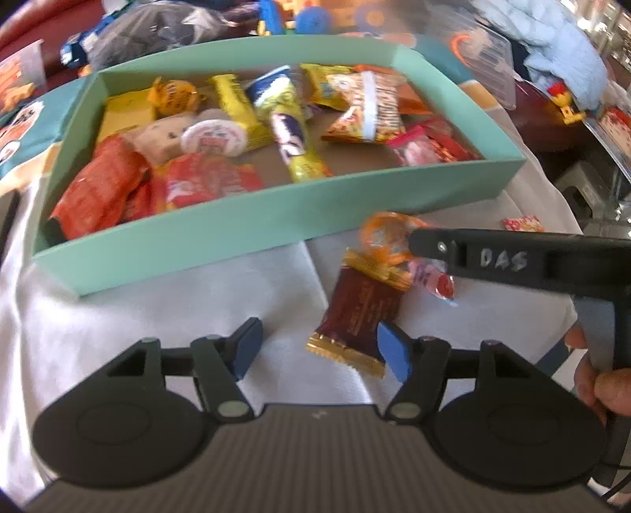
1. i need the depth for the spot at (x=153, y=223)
Close to 12.8 centimeters.
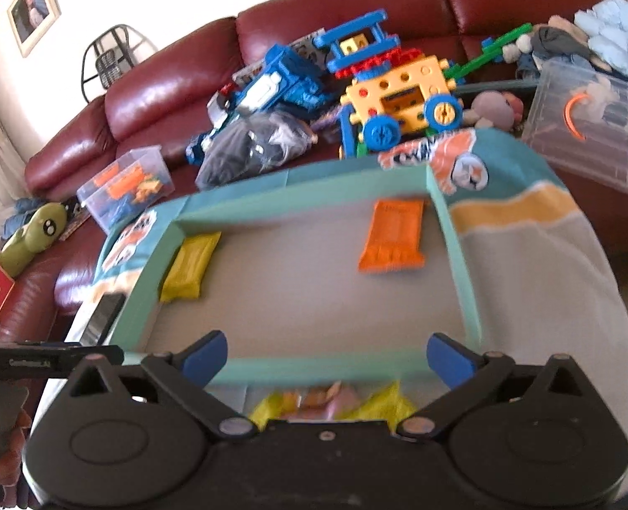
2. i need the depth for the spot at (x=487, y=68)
Close to 67.7 centimeters.
